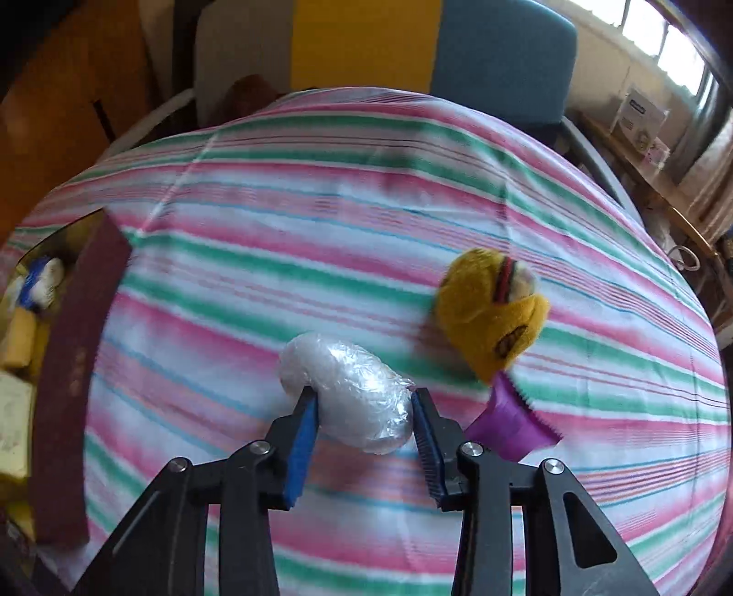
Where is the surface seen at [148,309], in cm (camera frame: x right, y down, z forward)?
(-16.2, -0.8, 16.7)

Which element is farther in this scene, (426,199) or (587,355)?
(426,199)

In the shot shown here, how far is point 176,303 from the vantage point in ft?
0.56

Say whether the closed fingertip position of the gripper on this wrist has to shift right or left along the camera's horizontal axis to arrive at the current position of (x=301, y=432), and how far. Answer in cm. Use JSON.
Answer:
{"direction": "left", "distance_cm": 2.2}

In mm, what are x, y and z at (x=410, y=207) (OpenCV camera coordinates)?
(38, -94, 221)

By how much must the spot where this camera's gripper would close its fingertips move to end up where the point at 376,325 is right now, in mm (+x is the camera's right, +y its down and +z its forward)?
(7, -33, 45)

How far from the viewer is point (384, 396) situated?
0.11 meters

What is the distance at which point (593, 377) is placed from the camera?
161 mm

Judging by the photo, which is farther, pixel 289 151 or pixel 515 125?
pixel 515 125

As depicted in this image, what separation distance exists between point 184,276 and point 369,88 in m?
0.30

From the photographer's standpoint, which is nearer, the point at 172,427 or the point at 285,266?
the point at 172,427

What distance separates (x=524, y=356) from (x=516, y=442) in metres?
0.07

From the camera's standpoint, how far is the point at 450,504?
6.5 centimetres

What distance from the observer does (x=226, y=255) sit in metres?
0.19

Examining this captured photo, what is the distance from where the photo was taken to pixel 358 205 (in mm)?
219

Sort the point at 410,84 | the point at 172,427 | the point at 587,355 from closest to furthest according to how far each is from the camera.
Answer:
1. the point at 172,427
2. the point at 587,355
3. the point at 410,84

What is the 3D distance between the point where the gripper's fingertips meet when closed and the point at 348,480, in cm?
4.9

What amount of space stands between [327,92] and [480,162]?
22.0 cm

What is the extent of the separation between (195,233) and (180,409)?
0.15 metres

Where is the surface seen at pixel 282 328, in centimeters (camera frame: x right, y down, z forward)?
(-5.0, 0.5, 16.9)

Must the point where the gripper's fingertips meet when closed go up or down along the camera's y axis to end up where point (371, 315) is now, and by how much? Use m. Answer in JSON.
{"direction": "up", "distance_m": 0.040}

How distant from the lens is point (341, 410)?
0.11m

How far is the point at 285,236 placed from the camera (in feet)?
0.66

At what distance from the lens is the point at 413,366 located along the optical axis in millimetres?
163

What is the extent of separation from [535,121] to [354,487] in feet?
2.74

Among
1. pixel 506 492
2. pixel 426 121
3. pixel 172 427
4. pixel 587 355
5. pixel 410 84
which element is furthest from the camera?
pixel 410 84

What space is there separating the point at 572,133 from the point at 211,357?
83.1 centimetres
